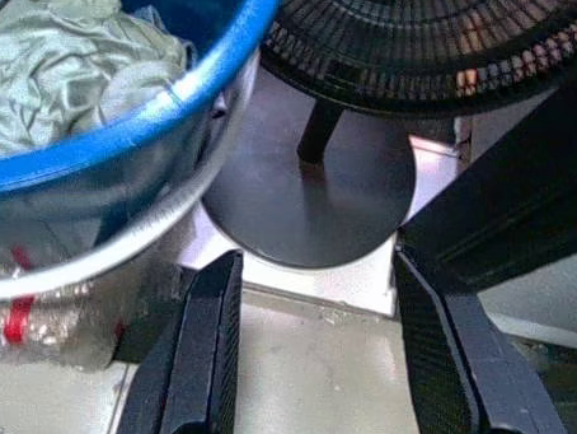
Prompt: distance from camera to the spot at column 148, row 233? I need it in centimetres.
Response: It's about 29.0 centimetres away.

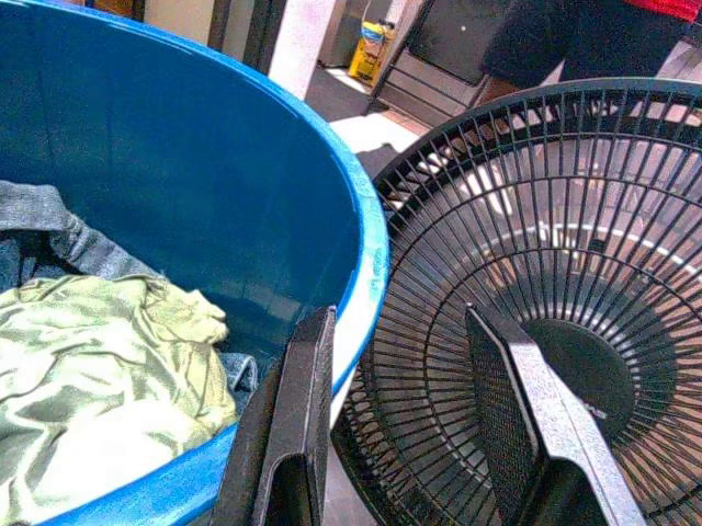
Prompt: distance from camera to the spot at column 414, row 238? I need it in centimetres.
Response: It's about 29.2 centimetres away.

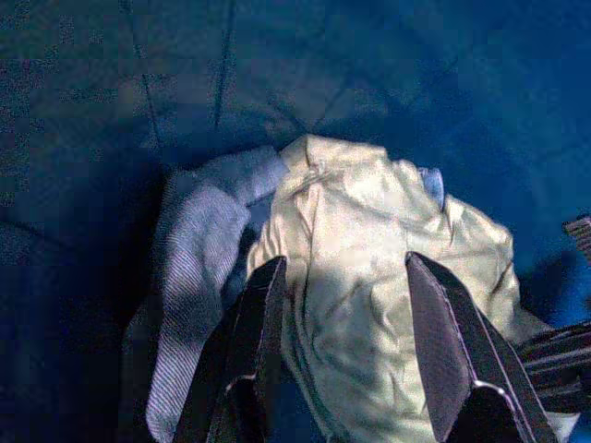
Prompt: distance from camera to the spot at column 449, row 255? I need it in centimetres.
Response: It's about 23.6 centimetres away.

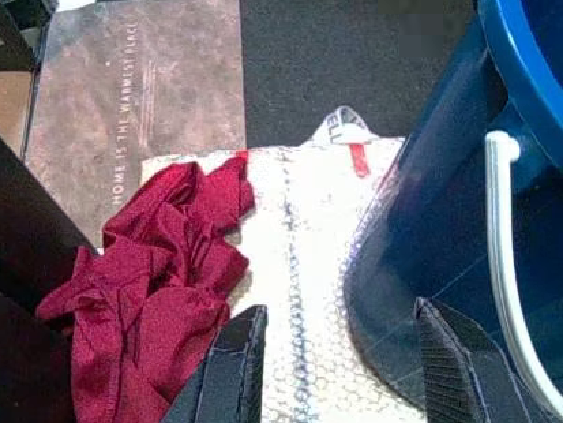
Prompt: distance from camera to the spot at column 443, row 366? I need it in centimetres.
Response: It's about 9.3 centimetres away.

